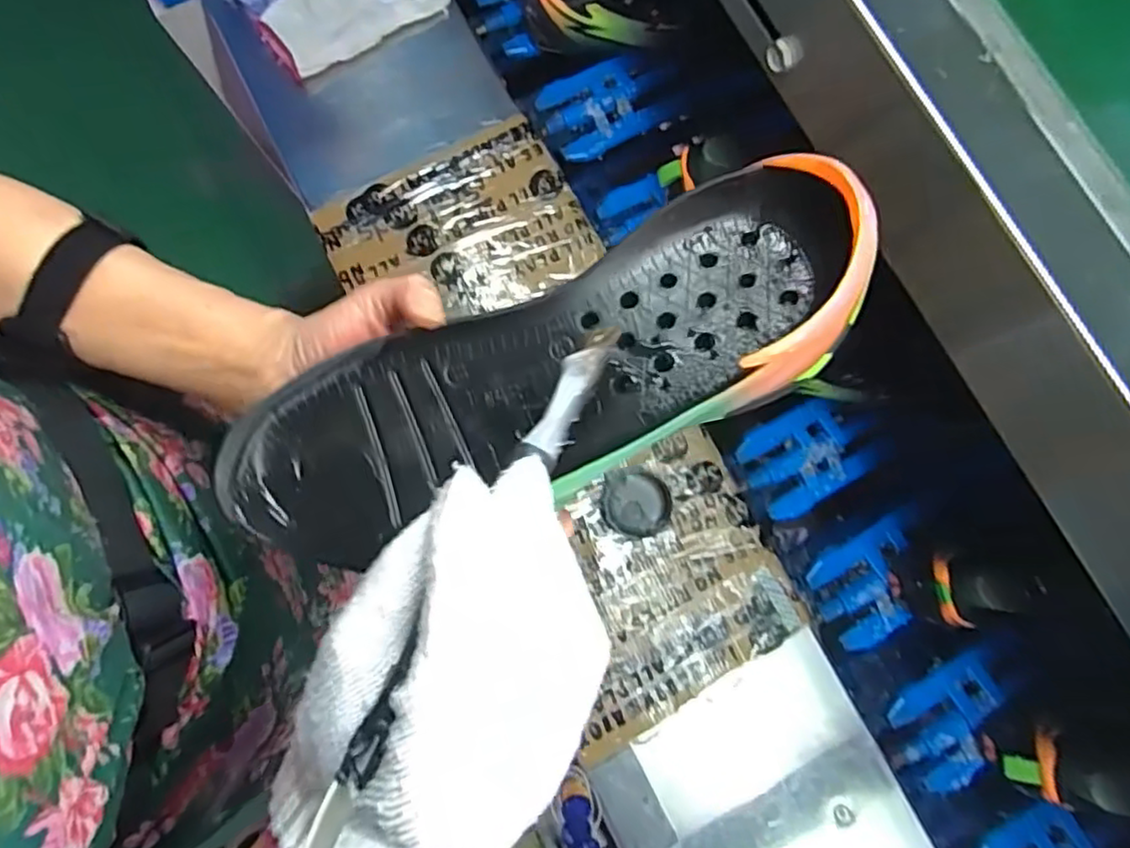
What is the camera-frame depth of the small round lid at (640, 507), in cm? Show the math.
Opposite edges: (599, 503), (672, 503)
True size across the view ~ 6.7 cm
Size in the image = 672 - 599 = 73 px
Focal length ~ 670 px
Distance from the camera = focal length * true size / size in the image = 670 * 6.7 / 73 = 61.5 cm
